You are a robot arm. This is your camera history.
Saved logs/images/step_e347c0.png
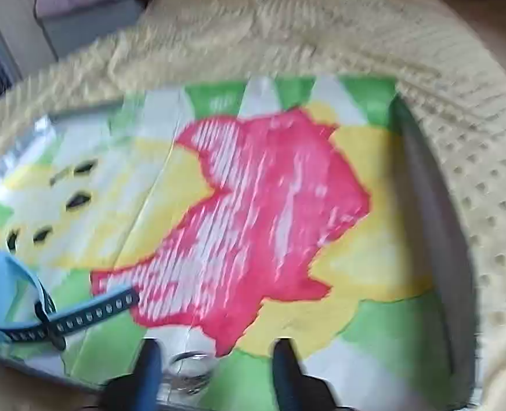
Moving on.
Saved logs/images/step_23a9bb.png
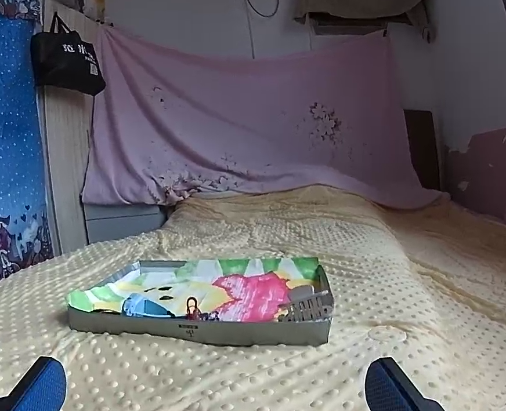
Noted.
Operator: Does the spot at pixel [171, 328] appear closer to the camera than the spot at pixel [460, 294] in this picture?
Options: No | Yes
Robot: Yes
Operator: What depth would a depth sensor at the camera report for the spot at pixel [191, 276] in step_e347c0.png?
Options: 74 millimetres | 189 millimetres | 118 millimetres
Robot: 189 millimetres
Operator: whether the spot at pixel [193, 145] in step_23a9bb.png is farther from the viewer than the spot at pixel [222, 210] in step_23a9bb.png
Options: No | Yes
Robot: Yes
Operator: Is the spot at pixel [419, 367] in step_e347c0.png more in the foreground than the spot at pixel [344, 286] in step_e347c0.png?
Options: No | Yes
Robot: Yes
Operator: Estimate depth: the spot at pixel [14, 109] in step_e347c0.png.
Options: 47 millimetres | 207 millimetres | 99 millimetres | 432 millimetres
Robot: 432 millimetres
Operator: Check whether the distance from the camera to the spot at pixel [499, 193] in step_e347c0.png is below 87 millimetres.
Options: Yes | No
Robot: No
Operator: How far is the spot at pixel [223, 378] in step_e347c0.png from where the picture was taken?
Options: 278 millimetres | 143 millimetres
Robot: 143 millimetres
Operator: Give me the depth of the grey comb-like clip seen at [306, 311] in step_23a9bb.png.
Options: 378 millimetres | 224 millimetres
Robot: 378 millimetres
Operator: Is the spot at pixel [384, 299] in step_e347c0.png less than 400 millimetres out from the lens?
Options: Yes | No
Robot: Yes
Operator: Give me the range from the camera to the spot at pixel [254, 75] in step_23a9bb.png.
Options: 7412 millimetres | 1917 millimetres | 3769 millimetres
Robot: 1917 millimetres
